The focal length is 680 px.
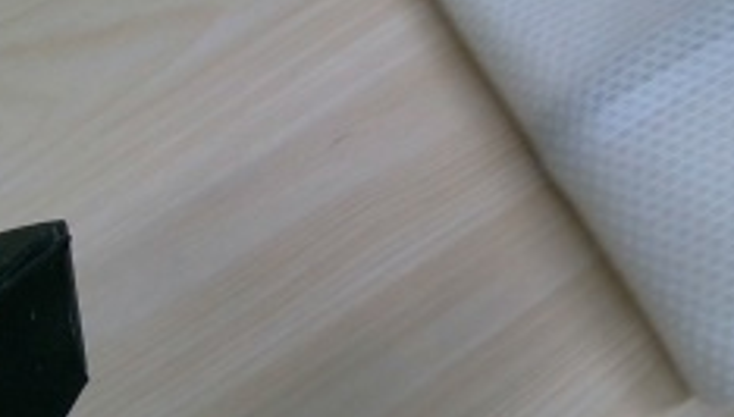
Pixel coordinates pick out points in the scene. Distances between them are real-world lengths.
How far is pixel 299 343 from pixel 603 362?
86 millimetres

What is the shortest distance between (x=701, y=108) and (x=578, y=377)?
90 millimetres

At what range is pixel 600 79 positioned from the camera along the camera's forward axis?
0.688ft

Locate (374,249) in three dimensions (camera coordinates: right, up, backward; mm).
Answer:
(2, -12, -194)

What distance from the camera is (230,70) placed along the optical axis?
21.0 centimetres

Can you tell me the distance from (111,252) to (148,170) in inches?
1.02

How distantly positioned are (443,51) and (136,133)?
0.098 meters

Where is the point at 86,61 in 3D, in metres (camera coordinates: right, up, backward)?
(-0.084, 0.044, -0.205)

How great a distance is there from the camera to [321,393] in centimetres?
17.8

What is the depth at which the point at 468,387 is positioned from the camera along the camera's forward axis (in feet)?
0.600

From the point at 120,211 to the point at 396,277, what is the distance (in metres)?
0.079

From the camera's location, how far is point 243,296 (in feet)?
0.607

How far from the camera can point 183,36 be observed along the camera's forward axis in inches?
8.34

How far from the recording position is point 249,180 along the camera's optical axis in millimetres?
197

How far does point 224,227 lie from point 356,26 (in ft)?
0.258

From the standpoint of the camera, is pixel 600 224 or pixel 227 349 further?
pixel 600 224

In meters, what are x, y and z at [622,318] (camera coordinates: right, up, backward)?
(0.074, -0.032, -0.195)

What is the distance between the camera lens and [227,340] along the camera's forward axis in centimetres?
18.0

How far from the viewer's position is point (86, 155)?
194 millimetres

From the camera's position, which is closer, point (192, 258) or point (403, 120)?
point (192, 258)
